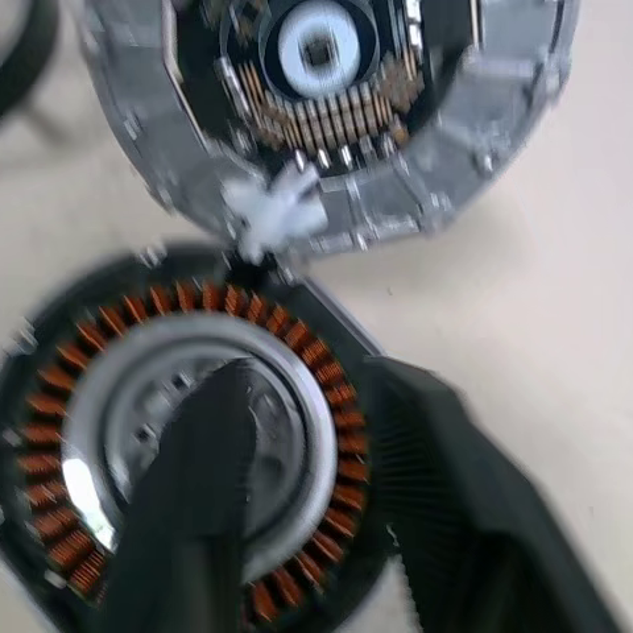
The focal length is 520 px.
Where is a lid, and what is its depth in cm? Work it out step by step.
Position in the image: (409, 99)
Edges: (112, 127), (532, 127)
Span in pixels = 532 − 112 = 420 px
Physical span ≈ 8.7 cm
Distance from the camera = focal length × physical span ÷ span in pixels = 520 × 8.7 ÷ 420 = 10.8 cm
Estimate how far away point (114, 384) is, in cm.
11.4
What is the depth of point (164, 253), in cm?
12.4
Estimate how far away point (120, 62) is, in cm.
10.3
